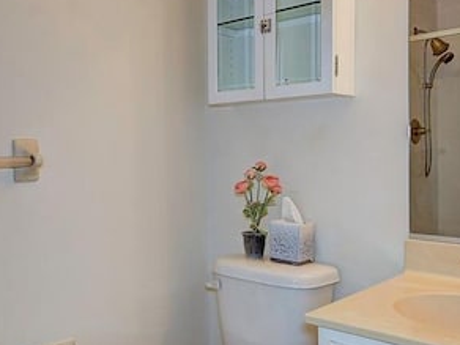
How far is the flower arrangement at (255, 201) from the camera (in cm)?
175.5
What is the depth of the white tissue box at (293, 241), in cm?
162.9
